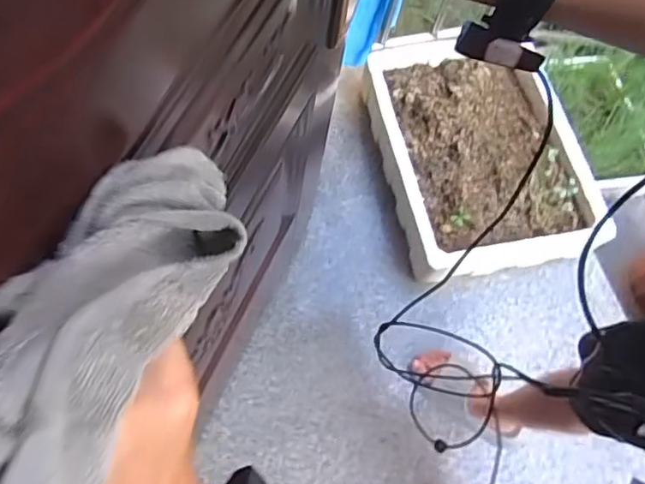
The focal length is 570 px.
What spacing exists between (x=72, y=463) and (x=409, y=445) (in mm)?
1153

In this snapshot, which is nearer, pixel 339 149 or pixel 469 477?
pixel 469 477

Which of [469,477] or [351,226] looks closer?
[469,477]

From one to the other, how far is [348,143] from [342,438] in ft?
2.323

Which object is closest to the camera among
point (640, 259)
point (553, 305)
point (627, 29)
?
point (627, 29)

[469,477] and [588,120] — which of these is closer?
[469,477]

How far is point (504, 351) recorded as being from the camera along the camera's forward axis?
1358 mm

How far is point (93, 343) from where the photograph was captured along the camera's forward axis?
0.202 m

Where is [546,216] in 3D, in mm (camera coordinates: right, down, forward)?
(518, -66, 1361)

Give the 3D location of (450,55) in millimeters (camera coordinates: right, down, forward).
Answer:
(335, -493, 1465)

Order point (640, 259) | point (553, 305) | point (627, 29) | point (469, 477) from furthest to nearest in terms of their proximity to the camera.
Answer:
point (640, 259)
point (553, 305)
point (469, 477)
point (627, 29)

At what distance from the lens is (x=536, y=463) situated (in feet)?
4.221

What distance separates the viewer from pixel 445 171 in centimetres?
136.4

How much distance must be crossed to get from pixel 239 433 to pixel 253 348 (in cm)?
17.7

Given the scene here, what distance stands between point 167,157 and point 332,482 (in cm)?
110.4

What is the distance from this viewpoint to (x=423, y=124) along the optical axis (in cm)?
140.6

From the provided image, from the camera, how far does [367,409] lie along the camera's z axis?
1302 mm

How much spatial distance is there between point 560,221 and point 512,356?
1.071 feet

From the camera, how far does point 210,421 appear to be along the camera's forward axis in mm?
1255

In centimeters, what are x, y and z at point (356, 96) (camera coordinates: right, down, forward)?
(9.6, -41.2, 156.7)

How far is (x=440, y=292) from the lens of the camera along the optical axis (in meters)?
1.393

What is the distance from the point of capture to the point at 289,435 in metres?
1.266

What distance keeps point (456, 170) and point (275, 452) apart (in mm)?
746
